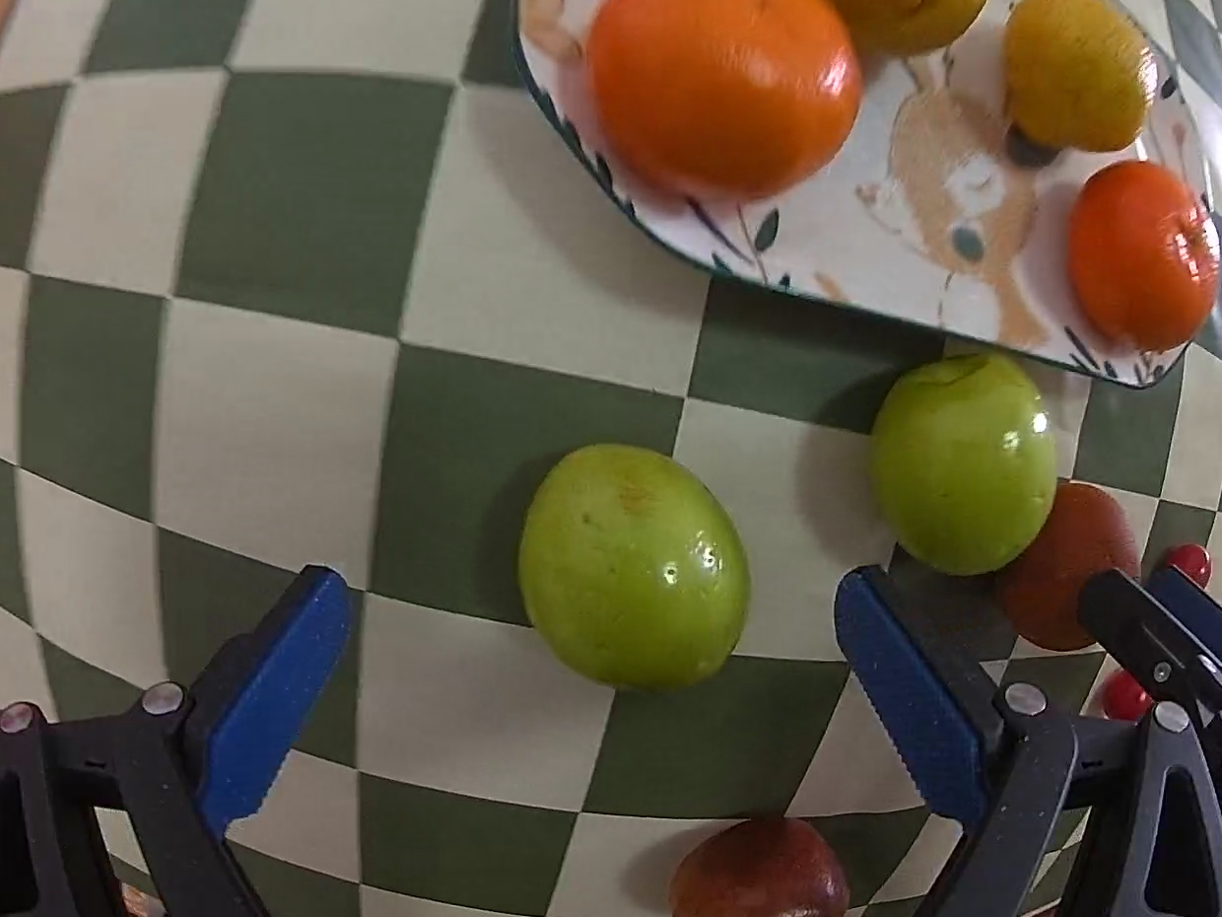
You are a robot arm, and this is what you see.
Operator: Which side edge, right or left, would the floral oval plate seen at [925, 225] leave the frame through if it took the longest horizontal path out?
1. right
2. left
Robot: 2. left
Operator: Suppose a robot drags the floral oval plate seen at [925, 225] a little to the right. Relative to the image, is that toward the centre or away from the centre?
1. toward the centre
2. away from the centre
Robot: 2. away from the centre
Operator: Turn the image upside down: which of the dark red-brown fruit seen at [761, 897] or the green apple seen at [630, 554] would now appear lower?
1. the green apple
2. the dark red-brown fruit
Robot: 1. the green apple
